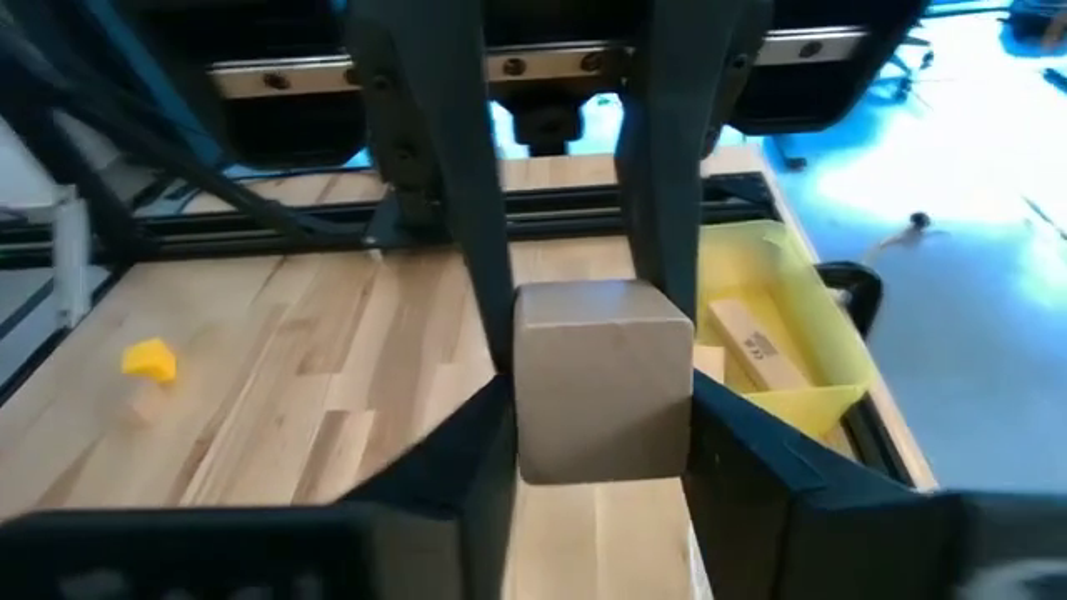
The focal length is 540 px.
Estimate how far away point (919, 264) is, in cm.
179.2
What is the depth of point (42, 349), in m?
0.54
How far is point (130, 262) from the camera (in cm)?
64.0
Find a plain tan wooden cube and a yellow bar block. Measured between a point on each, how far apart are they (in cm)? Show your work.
Plain tan wooden cube: pixel (602, 330), depth ≈ 9.0 cm
Yellow bar block: pixel (150, 360), depth ≈ 47.5 cm
Difference in the image plane ≈ 36.2 cm
Depth difference = 47.5 − 9.0 = 38.5 cm
Straight-line distance = √(difference in the image plane² + depth difference²) = √(36.2² + 38.5²) = 52.8 cm
